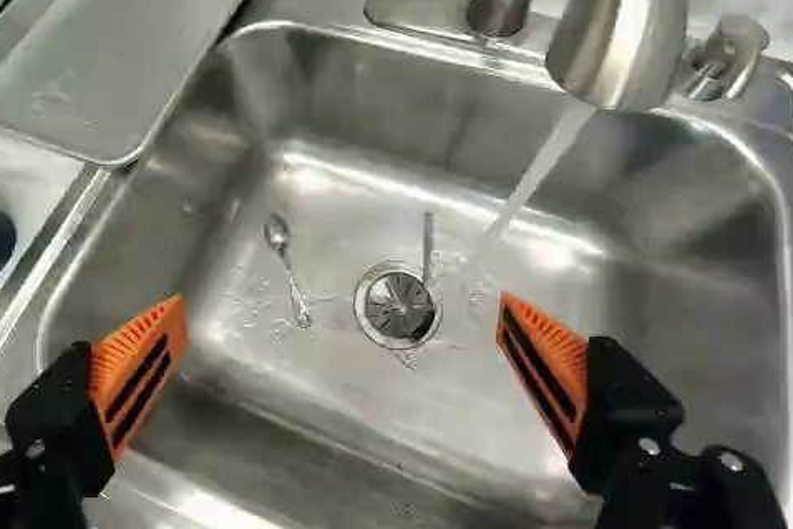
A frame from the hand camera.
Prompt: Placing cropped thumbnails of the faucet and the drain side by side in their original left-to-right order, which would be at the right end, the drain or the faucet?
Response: The faucet.

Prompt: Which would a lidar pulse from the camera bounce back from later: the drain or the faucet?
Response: The drain.

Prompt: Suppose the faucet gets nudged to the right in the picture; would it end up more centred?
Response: No.

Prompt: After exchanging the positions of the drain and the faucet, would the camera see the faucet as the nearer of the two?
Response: No.

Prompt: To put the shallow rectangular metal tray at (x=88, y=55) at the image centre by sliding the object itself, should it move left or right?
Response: Right.

